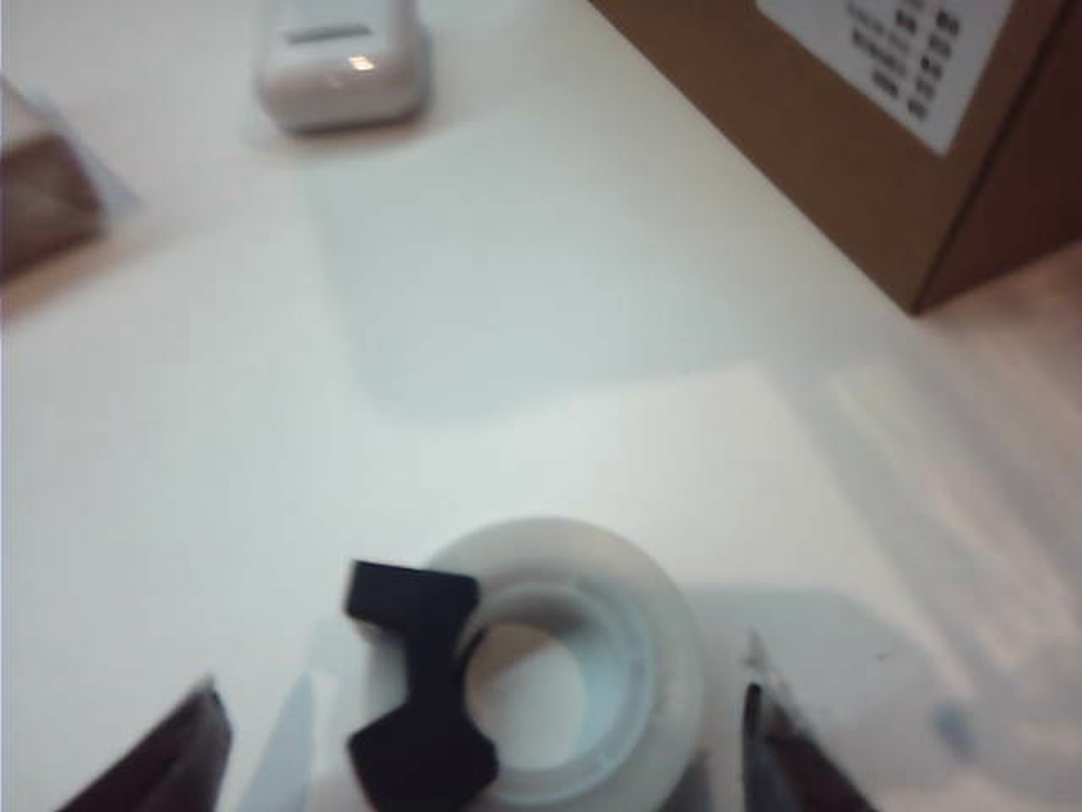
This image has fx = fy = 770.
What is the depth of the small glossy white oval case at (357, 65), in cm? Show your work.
Actual span ≈ 4.1 cm
Endpoints: (259, 65), (426, 65)
Span in pixels = 426 - 259 = 167 px
Depth = focal length · actual span / span in pixels = 770 · 4.1 / 167 = 18.9 cm
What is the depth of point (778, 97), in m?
0.170
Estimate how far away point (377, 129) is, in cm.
20.8
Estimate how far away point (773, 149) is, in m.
0.180
